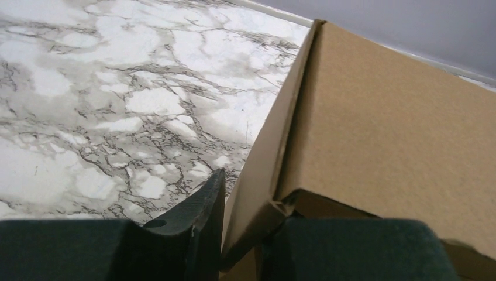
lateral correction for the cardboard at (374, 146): 4 cm right
